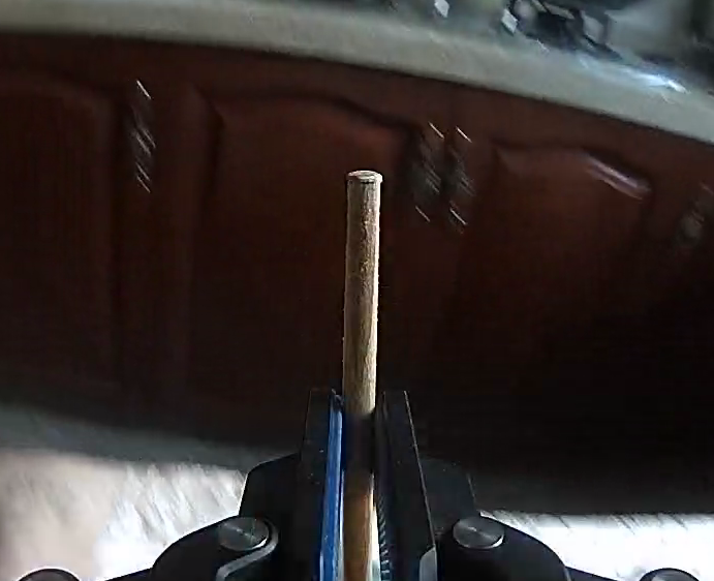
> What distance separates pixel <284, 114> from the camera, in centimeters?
~81.9cm
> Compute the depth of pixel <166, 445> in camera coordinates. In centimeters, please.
~114.6cm
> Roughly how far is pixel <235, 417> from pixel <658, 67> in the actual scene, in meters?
~0.988m
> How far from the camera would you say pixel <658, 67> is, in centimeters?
~99.8cm
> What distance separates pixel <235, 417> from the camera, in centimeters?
~111.5cm
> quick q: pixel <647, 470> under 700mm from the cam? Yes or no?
no
